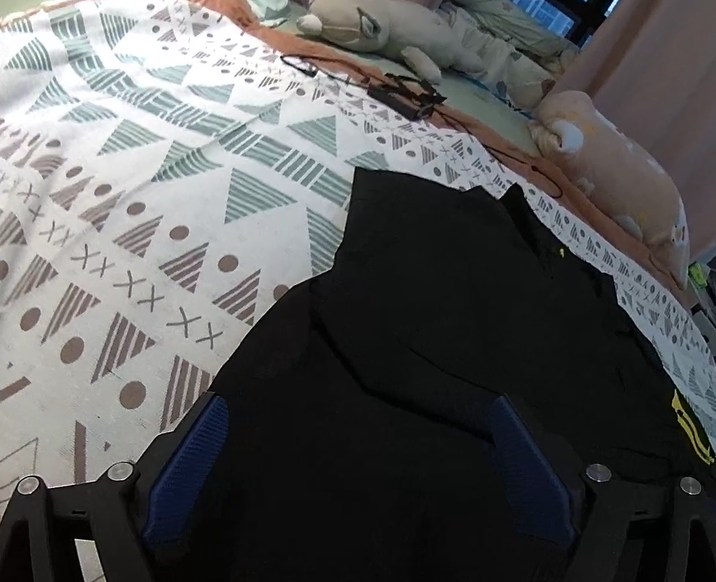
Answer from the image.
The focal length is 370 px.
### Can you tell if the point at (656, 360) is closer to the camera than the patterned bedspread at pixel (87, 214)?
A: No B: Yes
A: No

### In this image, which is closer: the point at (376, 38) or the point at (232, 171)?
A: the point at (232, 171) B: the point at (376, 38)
A: the point at (232, 171)

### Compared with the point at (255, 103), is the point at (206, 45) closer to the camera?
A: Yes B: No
B: No

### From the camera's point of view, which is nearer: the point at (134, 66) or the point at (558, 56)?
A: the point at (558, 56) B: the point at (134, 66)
B: the point at (134, 66)

